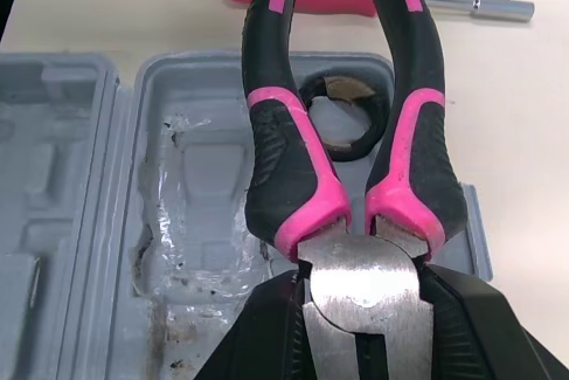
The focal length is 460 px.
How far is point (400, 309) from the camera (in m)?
0.079
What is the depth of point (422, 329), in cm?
7.8
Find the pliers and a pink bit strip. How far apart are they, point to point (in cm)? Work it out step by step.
Pliers: at (367, 318), depth ≈ 7.8 cm
Pink bit strip: at (328, 205), depth ≈ 8.8 cm
Difference in the image plane ≈ 2.1 cm
Depth difference = 8.8 - 7.8 = 1.0 cm
Distance = √(difference in the image plane² + depth difference²) = √(2.1² + 1.0²) = 2.3 cm
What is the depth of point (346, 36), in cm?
25.5
